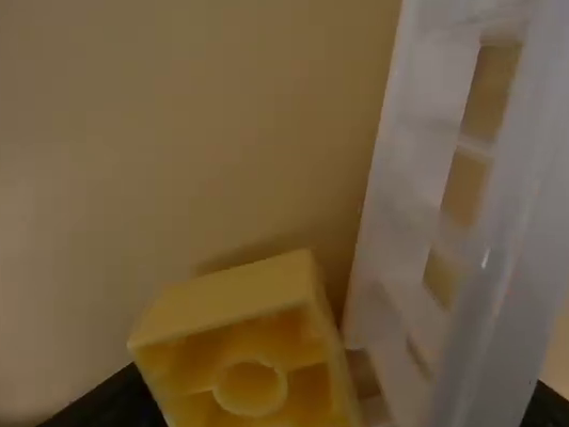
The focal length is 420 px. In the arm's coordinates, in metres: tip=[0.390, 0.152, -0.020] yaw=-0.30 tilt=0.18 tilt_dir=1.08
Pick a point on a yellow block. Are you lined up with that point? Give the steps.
Yellow block: at (253, 383)
Where the gripper would land: (319, 368)
Offset right in the picture ≈ -0.011 m
Offset up in the picture ≈ 0.013 m (as if seen from straight overhead; perspective puts the point's pixel below the landing spot)
Picture right, in the arm's axes = (cos(yaw), sin(yaw)) = (cos(-0.30), sin(-0.30)) = (0.955, -0.296)
Picture up, in the arm's axes = (-sin(yaw), cos(yaw)) = (0.296, 0.955)
Move = offset right × picture right + offset up × picture up = -0.011 × (0.955, -0.296) + 0.013 × (0.296, 0.955) = (-0.007, 0.016) m
Target = tip + move = (0.390, 0.152) + (-0.007, 0.016) = (0.383, 0.168) m
Length of the move = √((-0.007)² + 0.016²) = 0.017 m
Lined up (within 0.02 m)? 0.017 < 0.02, so yes
